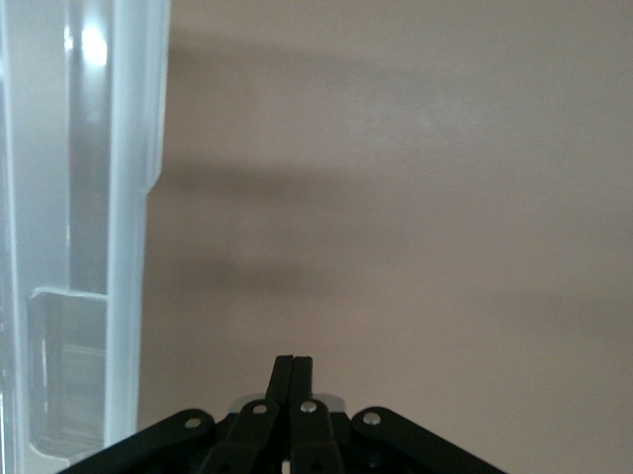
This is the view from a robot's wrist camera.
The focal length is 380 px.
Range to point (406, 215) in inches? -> 12.8
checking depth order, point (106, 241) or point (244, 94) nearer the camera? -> point (106, 241)
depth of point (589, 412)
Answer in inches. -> 14.2
